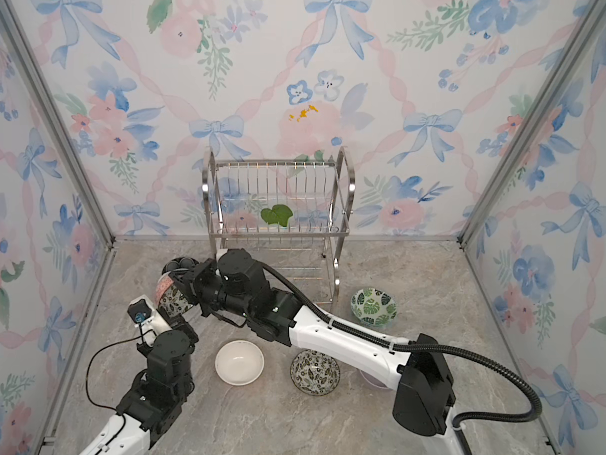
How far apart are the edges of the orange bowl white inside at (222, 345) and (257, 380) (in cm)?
12.1
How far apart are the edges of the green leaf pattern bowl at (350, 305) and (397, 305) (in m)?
0.124
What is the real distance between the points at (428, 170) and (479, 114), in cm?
18.0
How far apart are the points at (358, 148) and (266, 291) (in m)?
0.592
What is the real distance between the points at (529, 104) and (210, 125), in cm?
80.1
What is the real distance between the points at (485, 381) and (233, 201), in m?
0.848
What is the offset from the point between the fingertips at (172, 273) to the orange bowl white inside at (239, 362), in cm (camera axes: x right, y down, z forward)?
12.4, 21.9, 17.7
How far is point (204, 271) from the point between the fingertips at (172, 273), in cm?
10.9
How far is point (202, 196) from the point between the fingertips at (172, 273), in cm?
17.8
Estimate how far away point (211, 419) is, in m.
0.866
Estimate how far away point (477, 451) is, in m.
0.822
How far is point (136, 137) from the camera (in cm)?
99.9
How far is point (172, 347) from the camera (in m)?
0.588
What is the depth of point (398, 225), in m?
1.236
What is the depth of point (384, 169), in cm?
107.2
